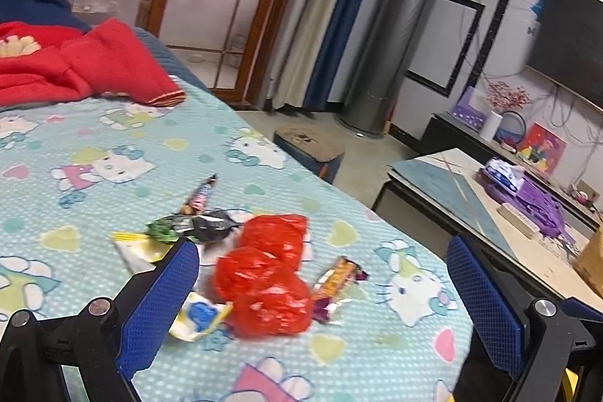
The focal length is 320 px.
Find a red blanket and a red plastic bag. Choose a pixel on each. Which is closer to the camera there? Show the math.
Red blanket: at (64, 64), depth: about 35.6 cm
Red plastic bag: at (277, 234), depth: about 24.9 cm
Compare the depths: 24.9 < 35.6
Answer: red plastic bag
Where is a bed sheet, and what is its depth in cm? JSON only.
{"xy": [372, 370], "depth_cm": 19.5}
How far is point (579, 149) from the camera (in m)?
1.651
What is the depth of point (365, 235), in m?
0.350
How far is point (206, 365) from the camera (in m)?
0.165
